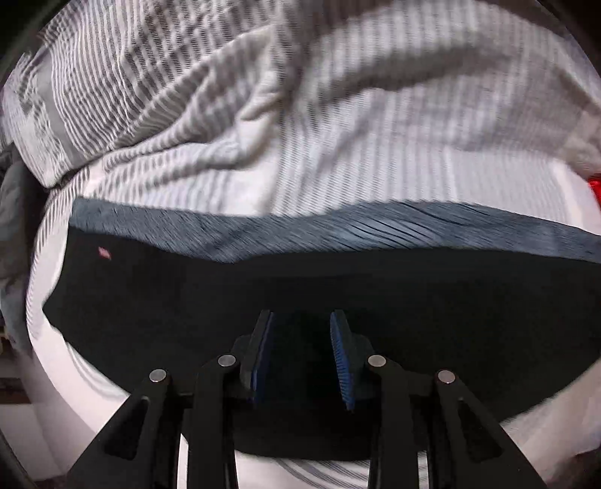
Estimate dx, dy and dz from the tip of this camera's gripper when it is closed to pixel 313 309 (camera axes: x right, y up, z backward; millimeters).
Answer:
(8, 1, -13)

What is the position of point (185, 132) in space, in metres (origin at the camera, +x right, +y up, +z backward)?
(-0.136, 0.144, -0.220)

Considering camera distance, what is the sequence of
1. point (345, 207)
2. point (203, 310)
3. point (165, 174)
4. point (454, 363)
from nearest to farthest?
point (454, 363)
point (203, 310)
point (345, 207)
point (165, 174)

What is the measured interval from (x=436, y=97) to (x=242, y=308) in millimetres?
247

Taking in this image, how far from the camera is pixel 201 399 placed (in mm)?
55

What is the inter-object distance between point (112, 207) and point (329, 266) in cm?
25.3

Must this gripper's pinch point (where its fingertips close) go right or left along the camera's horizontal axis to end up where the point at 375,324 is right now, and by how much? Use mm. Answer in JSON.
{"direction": "right", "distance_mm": 46}

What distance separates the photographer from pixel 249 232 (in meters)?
0.195

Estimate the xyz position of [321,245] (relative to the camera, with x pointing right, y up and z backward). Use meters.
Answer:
(0.015, 0.008, -0.171)

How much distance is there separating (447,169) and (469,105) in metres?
0.075

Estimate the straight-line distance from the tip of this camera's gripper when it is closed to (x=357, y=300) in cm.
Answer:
3.9

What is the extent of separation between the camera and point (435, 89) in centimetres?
14.5

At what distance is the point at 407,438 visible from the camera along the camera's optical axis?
3.9 centimetres

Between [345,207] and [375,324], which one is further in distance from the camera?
[345,207]

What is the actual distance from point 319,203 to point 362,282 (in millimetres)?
82

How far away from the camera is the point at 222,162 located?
0.223 meters

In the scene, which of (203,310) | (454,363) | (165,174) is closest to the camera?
(454,363)

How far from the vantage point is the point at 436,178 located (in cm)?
17.5

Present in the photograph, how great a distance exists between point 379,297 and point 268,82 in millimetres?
201

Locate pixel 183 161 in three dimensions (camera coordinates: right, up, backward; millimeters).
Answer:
(-134, 107, -223)

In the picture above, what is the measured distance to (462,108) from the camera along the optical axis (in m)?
0.148

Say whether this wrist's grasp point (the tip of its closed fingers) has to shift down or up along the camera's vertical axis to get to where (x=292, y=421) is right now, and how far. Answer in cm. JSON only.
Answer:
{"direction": "down", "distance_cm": 6.1}

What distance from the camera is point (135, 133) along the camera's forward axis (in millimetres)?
225

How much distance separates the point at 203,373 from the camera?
0.219ft

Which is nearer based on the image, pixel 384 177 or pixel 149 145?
pixel 384 177

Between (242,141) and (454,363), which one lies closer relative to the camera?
(454,363)

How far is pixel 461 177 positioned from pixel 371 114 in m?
0.102
